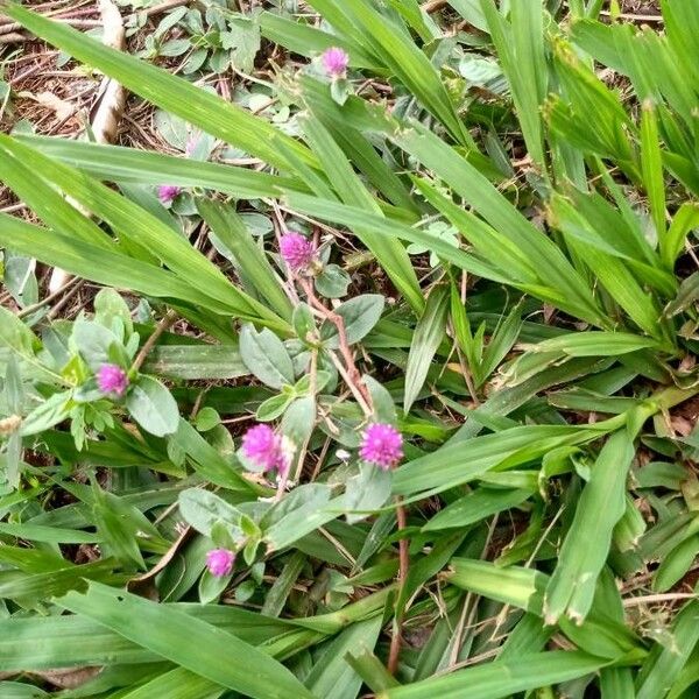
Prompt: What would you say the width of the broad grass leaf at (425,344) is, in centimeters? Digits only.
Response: 1

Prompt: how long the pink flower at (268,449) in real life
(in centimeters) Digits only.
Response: 2

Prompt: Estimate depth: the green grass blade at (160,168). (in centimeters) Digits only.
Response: 52

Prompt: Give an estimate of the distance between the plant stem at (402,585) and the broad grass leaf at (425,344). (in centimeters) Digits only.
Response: 10

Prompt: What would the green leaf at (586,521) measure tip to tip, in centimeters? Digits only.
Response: 8

